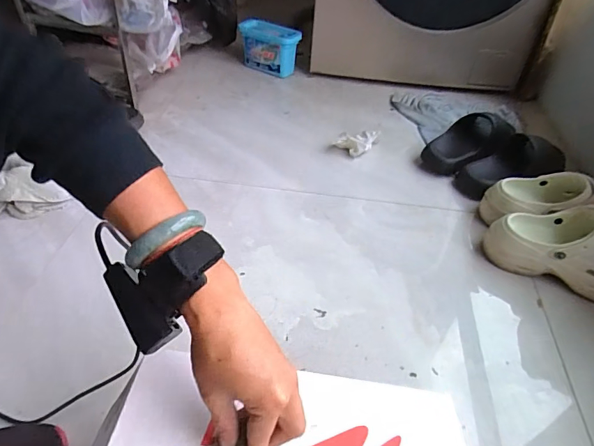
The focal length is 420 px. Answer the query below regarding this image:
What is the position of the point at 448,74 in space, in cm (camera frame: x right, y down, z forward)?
(40.6, -39.7, 112.2)

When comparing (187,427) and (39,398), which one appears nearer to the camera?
(187,427)

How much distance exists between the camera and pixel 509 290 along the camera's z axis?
0.689 metres

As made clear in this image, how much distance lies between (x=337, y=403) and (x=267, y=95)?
88.7 cm

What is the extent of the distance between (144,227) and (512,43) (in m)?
1.066

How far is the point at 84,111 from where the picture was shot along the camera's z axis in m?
0.273

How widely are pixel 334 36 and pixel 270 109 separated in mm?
348

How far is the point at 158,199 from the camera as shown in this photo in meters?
0.294

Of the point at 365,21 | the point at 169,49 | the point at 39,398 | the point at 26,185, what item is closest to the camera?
the point at 39,398

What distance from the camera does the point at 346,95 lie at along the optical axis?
1.139m

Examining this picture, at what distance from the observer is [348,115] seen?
3.518ft

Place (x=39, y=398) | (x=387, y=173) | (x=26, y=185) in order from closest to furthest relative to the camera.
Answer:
(x=39, y=398)
(x=26, y=185)
(x=387, y=173)

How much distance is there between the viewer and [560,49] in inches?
42.21

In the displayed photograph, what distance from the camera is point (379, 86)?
1.165 meters

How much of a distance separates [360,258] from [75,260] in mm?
465

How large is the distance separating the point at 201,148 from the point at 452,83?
0.704 m

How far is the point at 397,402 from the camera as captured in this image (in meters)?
0.417

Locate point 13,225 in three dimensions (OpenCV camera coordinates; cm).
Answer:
(-50.0, 0.4, 73.9)

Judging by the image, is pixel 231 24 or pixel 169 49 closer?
pixel 169 49

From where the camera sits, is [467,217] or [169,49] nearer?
[467,217]

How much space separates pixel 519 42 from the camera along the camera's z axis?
102.7 cm

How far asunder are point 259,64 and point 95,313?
2.776 feet

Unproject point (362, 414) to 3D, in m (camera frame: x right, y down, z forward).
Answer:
(0.062, 0.183, 0.399)
